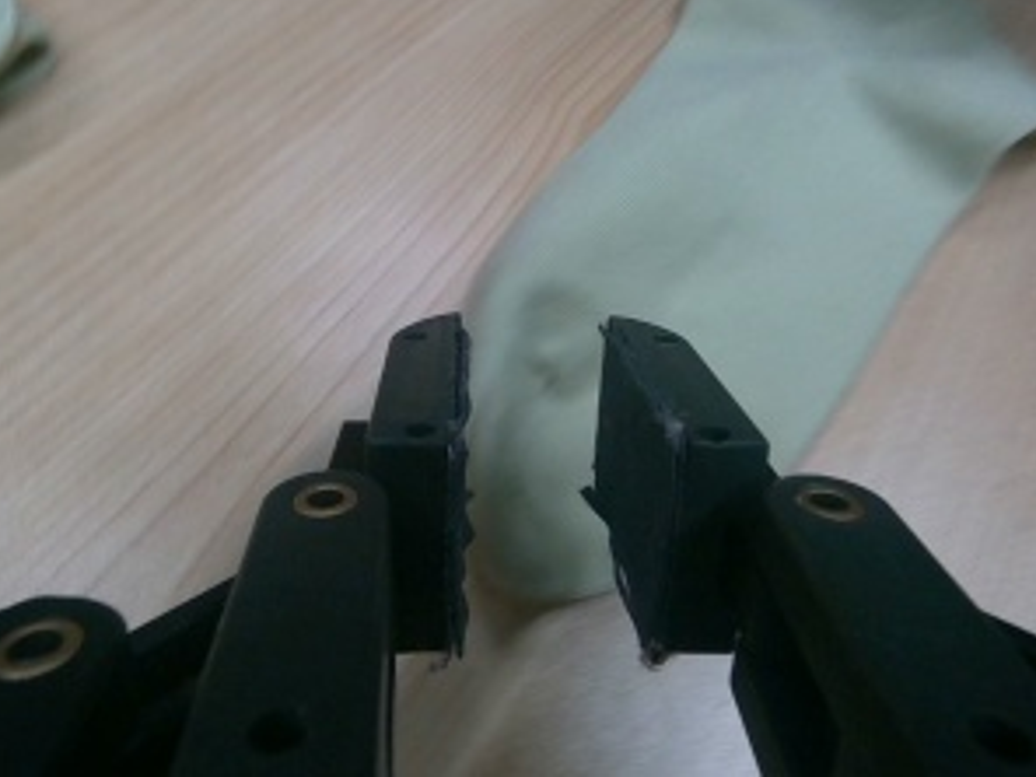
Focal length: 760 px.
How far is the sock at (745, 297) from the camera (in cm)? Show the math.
Actual span ~ 7.1 cm
Edges: (573, 155), (848, 383)
Span in pixels = sqrt((848 - 573)**2 + (383 - 155)**2) = 357 px
Depth = focal length * actual span / span in pixels = 760 * 7.1 / 357 = 15.1 cm
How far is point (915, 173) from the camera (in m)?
0.17
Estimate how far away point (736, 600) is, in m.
0.08
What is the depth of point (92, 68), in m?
0.17
